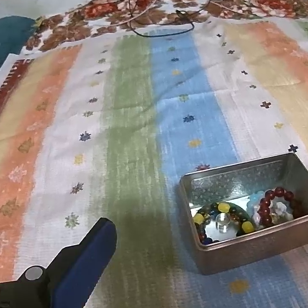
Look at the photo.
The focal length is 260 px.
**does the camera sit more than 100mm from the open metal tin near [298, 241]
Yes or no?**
Yes.

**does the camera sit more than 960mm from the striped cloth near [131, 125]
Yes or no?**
No.

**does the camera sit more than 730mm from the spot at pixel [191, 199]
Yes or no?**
No.

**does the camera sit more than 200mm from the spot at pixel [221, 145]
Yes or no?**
Yes.

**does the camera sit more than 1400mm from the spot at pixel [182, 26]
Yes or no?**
No.

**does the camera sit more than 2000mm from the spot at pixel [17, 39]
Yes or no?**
No.

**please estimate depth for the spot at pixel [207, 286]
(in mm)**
Measured from the camera, the spot at pixel [207, 286] is 241mm away.

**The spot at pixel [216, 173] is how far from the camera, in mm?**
The estimated depth of the spot at pixel [216, 173] from the camera is 284mm.

